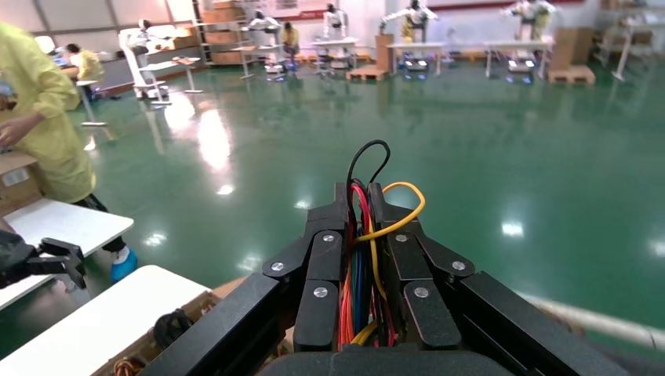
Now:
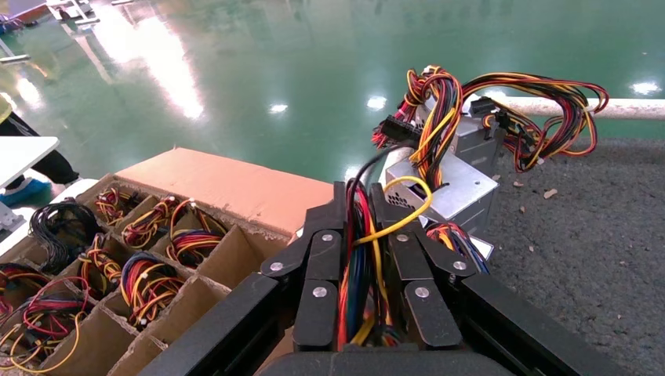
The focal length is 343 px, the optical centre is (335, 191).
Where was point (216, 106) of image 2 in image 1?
[257, 195]
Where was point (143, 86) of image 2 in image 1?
[194, 166]
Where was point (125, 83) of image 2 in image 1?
[179, 161]
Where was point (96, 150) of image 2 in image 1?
[143, 219]
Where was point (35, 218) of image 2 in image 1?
[158, 323]
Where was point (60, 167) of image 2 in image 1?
hidden
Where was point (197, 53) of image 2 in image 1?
[246, 144]
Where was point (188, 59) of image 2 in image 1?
[238, 148]
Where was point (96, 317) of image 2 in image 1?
out of view
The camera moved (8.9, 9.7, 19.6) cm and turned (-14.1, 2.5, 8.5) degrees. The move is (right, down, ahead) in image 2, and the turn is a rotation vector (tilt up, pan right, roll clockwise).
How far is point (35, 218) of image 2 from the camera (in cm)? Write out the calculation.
In image 1: (158, 323)
Lens distortion: small
With the camera's turn undone = (158, 323) rotated by (14.1, -2.5, -8.5) degrees = (166, 259)
Parallax in x = 166 - 35 = 131 px
Pixels from centre = 166 - 335 = -169 px
Depth = (focal length * move right - pixels from centre * move ahead) / parallax = (343 * 8.9 - (-169) * 19.6) / 131 = (3052.7 - (-3312.4)) / 131 = 6365.1 / 131 = 48.6 cm
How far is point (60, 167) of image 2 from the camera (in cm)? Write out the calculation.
In image 1: hidden, so can't triangulate
Estimated depth ~ 203.9 cm
